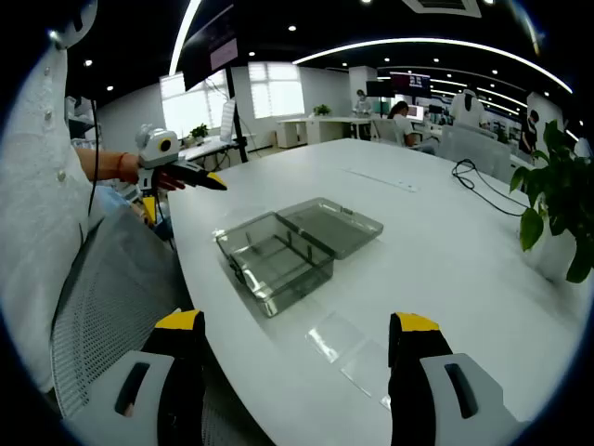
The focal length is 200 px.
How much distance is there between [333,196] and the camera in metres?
0.49

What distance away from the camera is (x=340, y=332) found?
0.20m

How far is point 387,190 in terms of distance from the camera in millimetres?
500

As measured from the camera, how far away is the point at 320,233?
1.056 ft

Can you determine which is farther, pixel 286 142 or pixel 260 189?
pixel 286 142

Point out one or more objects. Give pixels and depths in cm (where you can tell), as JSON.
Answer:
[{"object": "mesh chair", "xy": [122, 269]}, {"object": "box", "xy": [279, 255], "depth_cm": 32.3}]

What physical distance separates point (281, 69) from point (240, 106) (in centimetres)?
173.9

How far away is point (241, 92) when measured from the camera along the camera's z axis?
411.6cm

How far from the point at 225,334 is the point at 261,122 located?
5503 millimetres

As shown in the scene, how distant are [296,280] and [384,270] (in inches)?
5.58

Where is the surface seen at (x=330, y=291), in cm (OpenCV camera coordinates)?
(4.5, 8.6, 25.3)

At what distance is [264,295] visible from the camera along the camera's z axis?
20.1 cm

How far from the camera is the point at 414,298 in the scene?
0.713 feet

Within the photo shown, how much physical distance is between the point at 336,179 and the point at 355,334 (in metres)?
0.48

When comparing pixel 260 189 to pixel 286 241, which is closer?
pixel 286 241

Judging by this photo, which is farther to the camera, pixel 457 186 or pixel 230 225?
pixel 457 186

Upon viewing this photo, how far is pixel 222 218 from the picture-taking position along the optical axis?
455 millimetres

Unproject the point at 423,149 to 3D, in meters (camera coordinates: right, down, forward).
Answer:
(1.508, -0.936, 1.863)
